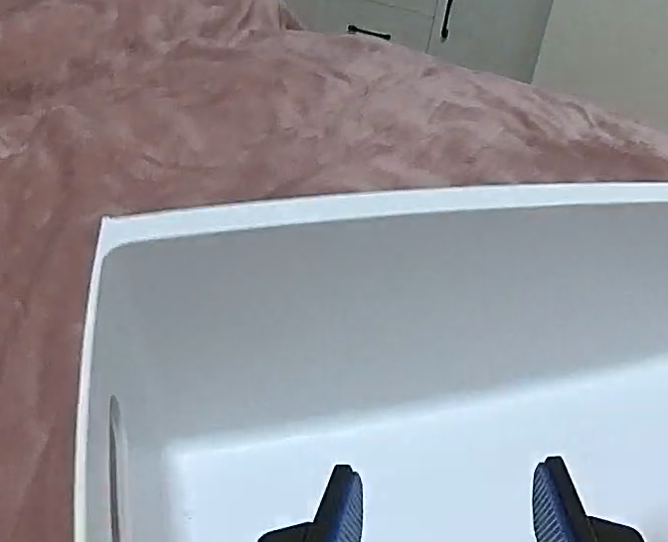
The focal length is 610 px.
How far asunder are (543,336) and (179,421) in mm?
154

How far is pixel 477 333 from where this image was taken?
23.7 cm

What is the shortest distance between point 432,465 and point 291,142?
26.5 centimetres

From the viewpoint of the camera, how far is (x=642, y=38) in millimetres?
901

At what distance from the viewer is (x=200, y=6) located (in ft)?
1.985

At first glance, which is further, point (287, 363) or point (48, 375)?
point (48, 375)

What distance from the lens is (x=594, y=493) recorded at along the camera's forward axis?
0.723ft

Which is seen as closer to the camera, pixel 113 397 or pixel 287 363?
pixel 113 397

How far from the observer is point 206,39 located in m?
0.585

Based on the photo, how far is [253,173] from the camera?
0.391 metres

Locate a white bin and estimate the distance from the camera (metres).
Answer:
(396,258), 0.207 metres

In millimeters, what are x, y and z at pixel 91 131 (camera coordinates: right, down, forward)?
(-170, -98, 395)

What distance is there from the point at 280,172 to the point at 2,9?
0.635 metres

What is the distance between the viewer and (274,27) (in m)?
0.679

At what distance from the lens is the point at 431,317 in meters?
0.226

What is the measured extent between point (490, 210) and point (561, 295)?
0.058 meters

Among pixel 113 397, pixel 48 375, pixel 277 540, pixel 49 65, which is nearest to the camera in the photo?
pixel 277 540

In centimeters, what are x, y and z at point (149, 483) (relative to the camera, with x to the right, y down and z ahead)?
(-6.6, 7.1, 19.5)
